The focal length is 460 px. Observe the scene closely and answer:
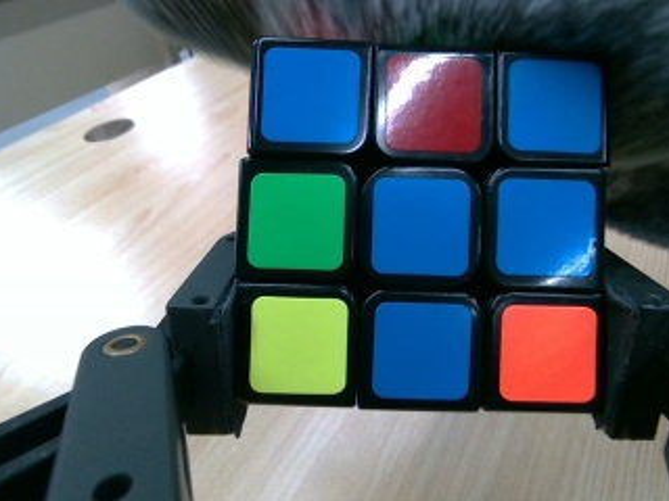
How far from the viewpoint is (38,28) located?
1425mm

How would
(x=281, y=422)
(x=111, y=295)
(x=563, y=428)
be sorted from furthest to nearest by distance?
(x=111, y=295)
(x=281, y=422)
(x=563, y=428)

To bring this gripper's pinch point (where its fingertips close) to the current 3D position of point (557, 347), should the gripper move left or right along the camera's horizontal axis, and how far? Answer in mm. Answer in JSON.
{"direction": "right", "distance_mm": 23}

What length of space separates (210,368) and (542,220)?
6.1 cm

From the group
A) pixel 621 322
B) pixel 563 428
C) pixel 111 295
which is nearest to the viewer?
pixel 621 322

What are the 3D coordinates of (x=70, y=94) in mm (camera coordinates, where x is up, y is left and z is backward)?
(523, 885, -1556)

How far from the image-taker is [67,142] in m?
0.452

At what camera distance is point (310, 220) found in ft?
0.256

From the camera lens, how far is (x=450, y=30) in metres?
0.075

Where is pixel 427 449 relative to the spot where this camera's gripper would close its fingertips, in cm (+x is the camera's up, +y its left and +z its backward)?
(-7.5, -2.1, -6.2)

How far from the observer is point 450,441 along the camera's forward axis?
0.571 feet

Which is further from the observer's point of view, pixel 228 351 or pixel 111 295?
pixel 111 295

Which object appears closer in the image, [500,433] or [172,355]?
[172,355]

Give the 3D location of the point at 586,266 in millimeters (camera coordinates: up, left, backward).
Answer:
(-3, -43, -75)

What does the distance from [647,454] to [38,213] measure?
0.405 m

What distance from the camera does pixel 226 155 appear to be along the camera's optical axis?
1.255ft

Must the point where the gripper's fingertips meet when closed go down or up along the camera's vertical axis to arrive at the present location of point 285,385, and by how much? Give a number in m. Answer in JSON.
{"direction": "down", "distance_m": 0.021}

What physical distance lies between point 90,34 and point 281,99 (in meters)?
1.819

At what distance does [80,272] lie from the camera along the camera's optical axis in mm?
291

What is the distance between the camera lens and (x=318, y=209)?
7.8cm

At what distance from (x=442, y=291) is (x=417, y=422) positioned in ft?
0.405

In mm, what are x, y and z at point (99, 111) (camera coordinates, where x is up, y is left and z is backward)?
(153, 257, -508)

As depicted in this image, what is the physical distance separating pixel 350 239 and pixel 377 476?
0.414ft

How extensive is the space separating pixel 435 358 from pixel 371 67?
5.0 cm

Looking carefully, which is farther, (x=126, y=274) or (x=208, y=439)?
(x=126, y=274)

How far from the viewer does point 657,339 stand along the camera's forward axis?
70 millimetres

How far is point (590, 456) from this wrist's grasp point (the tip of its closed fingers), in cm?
12.0
